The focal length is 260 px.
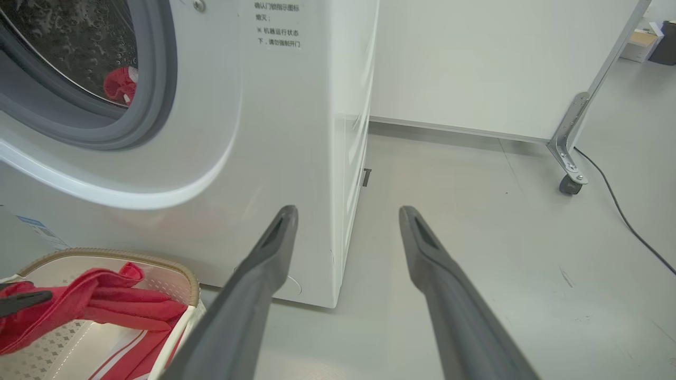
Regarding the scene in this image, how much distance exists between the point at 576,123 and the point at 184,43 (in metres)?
0.930

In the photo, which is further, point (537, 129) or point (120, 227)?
point (537, 129)

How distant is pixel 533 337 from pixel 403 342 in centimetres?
21.6

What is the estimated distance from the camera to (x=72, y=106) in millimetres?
300

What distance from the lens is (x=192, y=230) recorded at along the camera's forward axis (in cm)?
32.0

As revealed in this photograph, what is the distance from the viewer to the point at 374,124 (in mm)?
914

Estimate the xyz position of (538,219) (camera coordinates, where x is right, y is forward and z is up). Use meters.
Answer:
(0.475, 0.607, -0.073)

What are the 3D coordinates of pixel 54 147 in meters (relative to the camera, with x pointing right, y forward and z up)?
(-0.339, 0.294, 0.050)

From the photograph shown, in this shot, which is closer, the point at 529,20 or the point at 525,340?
the point at 525,340

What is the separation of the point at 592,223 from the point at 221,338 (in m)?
0.836

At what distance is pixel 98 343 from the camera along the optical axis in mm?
380

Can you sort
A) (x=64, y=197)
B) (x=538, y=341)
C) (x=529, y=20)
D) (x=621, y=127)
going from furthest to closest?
(x=621, y=127) → (x=529, y=20) → (x=538, y=341) → (x=64, y=197)

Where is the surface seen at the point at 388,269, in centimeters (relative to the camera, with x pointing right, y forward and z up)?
(9.6, 49.7, -15.4)

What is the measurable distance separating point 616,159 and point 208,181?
3.842ft

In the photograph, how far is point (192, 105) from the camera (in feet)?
0.721

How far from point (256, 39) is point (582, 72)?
81.5cm

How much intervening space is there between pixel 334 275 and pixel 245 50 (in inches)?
10.71

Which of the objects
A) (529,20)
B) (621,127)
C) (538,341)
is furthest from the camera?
(621,127)

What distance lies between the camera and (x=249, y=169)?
0.769 feet

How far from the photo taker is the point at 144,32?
18.1 cm

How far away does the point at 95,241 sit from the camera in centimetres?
39.7

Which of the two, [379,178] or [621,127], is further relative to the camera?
[621,127]

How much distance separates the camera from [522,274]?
0.498m
